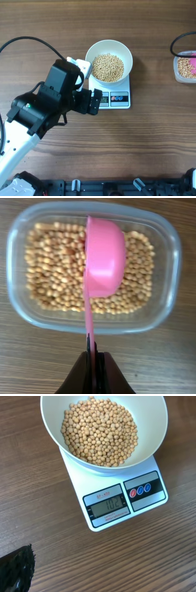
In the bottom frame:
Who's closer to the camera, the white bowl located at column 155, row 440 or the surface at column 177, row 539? the white bowl located at column 155, row 440
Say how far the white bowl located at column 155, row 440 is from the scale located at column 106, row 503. 125 mm
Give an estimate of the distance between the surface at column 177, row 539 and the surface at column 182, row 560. 38 mm
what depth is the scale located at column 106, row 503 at 294 mm
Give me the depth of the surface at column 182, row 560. 306 mm
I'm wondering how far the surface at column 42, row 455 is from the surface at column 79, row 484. 87 mm
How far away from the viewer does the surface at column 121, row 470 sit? 248 mm
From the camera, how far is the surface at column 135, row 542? 305 mm
